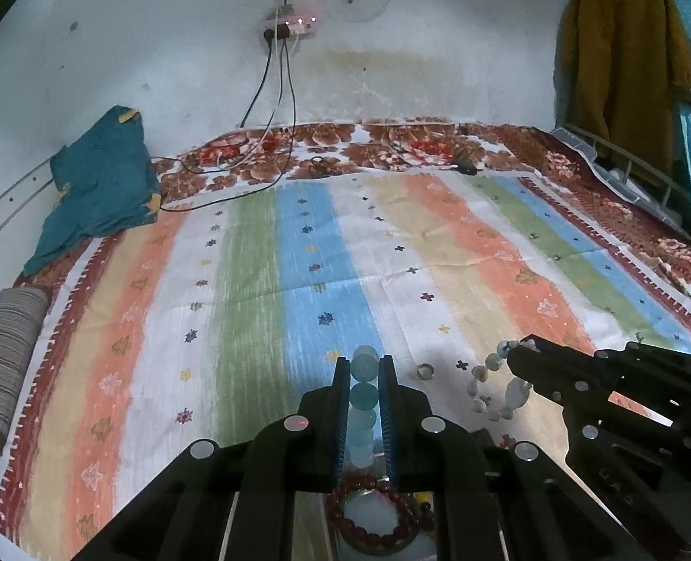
Q: Can you tell how far the surface at (237, 138) is from the camera?
A: 0.901 m.
Q: how far away is the surface at (303, 85) from the camera in this shot
A: 0.856 m.
Q: the surface at (566, 319) further than 0.55 m from cam
A: No.
Q: Looking at this photo, what's the depth of the surface at (264, 403)?
A: 0.299 m.
